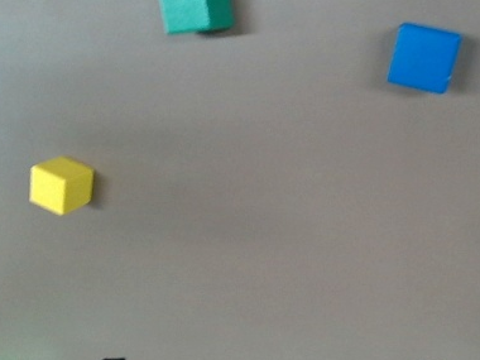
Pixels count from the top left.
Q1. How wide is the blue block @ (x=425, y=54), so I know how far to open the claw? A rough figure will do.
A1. Approximately 5 centimetres.

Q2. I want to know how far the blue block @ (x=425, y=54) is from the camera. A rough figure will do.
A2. The blue block @ (x=425, y=54) sits about 41 centimetres away.

